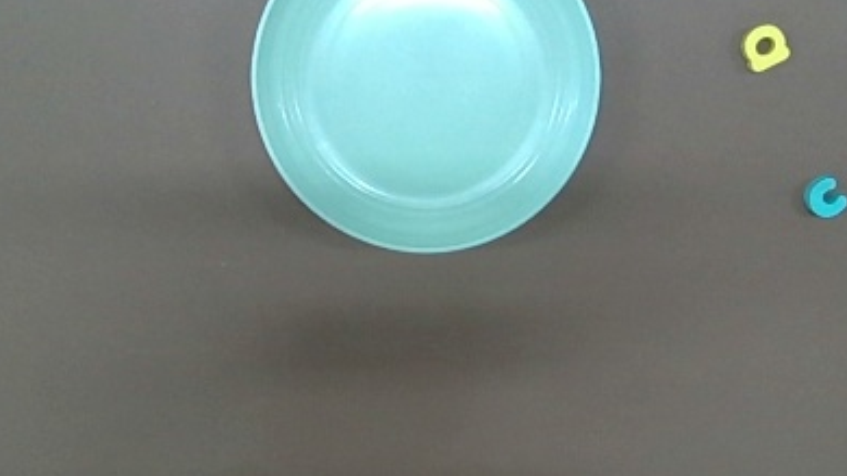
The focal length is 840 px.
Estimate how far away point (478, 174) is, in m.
0.509
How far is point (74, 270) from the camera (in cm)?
52.2
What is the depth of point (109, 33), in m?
0.492
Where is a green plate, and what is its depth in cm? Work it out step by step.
Position in the image: (426, 51)
Endpoints: (253, 77), (598, 77)
Apparent size = 598 - 253 = 345 px
Actual size: about 19.6 cm
Distance = focal length * actual size / apparent size = 840 * 19.6 / 345 = 47.7 cm
